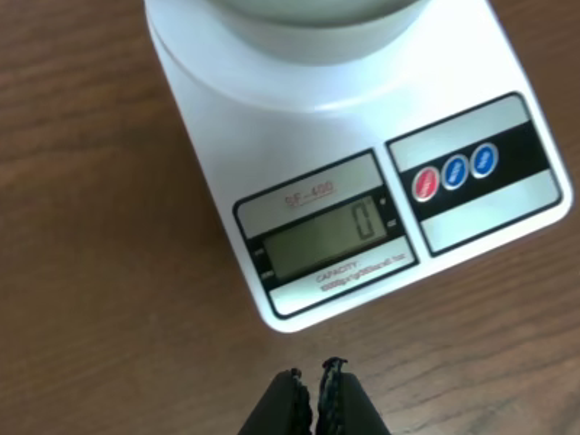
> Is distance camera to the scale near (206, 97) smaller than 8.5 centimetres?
No
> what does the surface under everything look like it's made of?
it looks like brown wood.
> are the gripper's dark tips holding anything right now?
no, there's nothing between them.
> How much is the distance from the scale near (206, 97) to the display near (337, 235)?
Roughly 8.4 centimetres
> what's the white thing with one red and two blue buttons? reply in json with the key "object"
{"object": "digital kitchen scale"}
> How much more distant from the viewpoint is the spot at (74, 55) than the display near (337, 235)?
Roughly 4.2 centimetres
